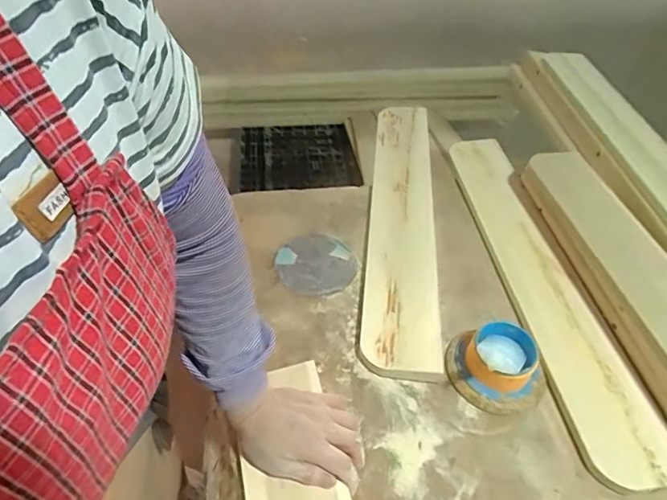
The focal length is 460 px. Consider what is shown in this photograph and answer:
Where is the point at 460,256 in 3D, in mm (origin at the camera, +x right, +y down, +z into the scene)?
(196, 9, 713)

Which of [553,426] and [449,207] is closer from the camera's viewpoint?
[553,426]

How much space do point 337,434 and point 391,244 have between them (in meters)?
0.304

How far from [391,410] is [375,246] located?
0.244 m

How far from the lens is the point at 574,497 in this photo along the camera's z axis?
1.553 ft

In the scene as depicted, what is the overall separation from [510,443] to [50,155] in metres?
0.512

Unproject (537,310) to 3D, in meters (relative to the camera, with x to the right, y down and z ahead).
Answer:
(0.278, 0.083, 0.632)

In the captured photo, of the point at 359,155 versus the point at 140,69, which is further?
the point at 359,155

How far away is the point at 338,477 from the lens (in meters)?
0.442

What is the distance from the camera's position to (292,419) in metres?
0.460

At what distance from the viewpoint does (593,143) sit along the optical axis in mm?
821

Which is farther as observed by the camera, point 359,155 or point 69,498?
point 359,155

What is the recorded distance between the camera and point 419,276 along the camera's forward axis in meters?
0.632

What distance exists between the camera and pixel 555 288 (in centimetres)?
63.0

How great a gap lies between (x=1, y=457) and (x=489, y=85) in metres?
2.059

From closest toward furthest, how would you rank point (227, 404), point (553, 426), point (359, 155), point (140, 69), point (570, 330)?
point (140, 69) < point (227, 404) < point (553, 426) < point (570, 330) < point (359, 155)

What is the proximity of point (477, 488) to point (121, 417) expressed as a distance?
38.6cm

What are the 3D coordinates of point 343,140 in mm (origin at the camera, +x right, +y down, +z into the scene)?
(40, -435, 1838)

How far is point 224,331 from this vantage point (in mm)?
405

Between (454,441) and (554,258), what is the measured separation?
318 mm

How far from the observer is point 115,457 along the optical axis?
23.8 centimetres

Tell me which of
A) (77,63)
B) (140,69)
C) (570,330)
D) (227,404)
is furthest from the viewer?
(570,330)

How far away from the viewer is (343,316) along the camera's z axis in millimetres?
616
